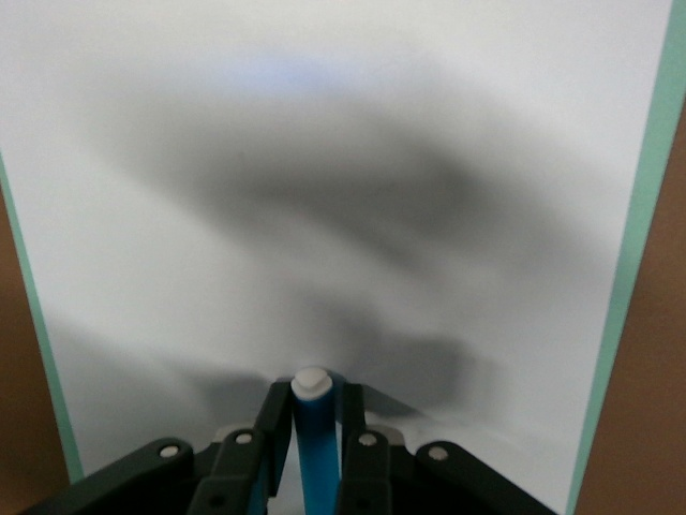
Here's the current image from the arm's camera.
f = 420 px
(1) Checking: how far is pixel [80, 111] from my camera right now? Give it in centimeters.
Solution: 13.7 centimeters
(2) What's the distance from my viewpoint to pixel [87, 148]? Give it in centimeters.
Solution: 14.1 centimeters
(3) Depth to the blue marker at [313, 440], please. Give it in centimeters.
Solution: 15.1 centimeters
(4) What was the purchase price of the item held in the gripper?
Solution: The photo does not show what the held item cost, so its price cannot be determined.
(5) Camera-to-pixel [322, 437] range? Give it in centimeters.
Solution: 15.1 centimeters
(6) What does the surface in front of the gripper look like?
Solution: It is a plain white surface with green strips along its left and right edges and brown areas beyond them.
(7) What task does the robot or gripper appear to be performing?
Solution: Possibly drawing or writing.
